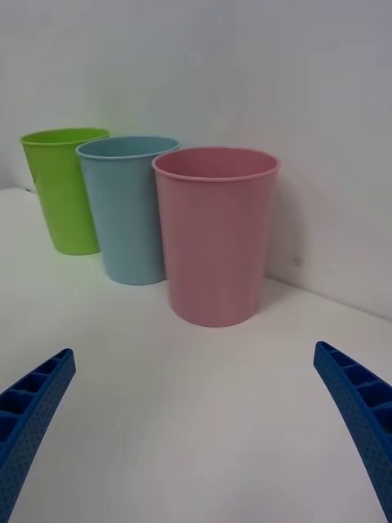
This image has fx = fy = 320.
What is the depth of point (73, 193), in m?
0.585
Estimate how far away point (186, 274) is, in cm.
43.6
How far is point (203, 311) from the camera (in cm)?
45.5
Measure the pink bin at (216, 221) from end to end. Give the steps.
Physical size: about 26.4 cm
Opposite edges: (216, 147), (216, 326)
Size in pixels = 326 - 147 = 179 px
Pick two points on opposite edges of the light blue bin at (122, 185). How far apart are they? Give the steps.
Physical size: about 26.4 cm
Opposite edges: (127, 136), (127, 283)
Size in pixels = 283 - 136 = 147 px
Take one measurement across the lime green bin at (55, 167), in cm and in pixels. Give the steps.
Physical size: about 26.1 cm
Opposite edges: (64, 128), (64, 252)
Size in pixels = 252 - 128 = 124 px
